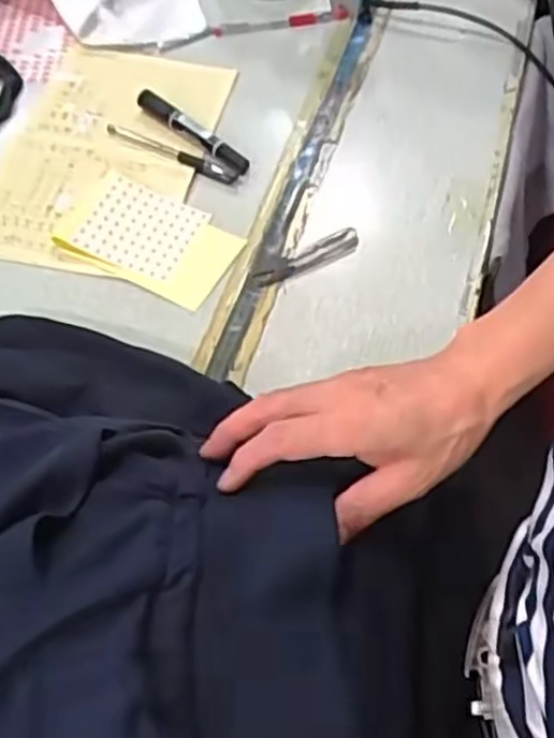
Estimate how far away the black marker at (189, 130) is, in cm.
75.7
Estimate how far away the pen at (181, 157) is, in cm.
74.8
